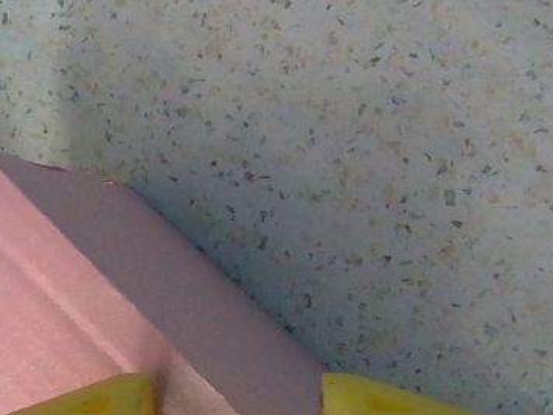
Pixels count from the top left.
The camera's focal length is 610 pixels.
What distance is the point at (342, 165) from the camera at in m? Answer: The depth is 0.182 m.
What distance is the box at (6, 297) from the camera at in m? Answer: The depth is 0.103 m.
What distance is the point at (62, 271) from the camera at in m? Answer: The depth is 0.103 m.
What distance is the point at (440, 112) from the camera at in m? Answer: The depth is 0.176 m.
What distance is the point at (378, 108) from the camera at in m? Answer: The depth is 0.178 m.
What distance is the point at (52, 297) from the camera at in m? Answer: The depth is 0.103 m.
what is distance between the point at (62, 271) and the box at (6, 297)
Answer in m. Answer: Best guess: 0.011 m.
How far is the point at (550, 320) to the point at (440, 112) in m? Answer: Around 0.067 m.
